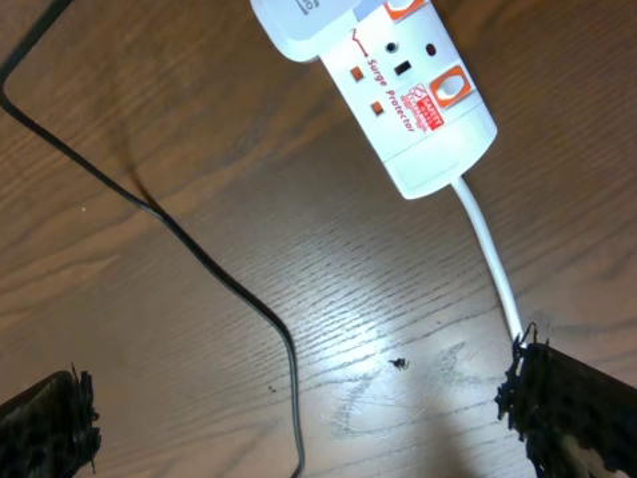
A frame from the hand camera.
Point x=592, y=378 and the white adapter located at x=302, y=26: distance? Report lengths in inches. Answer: about 7.5 in
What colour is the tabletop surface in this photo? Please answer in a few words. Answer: Brown with darker grain
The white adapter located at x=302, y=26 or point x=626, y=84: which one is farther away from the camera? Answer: point x=626, y=84
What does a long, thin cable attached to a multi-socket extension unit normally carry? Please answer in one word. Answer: Electricity
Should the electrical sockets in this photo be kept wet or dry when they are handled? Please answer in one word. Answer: Dry
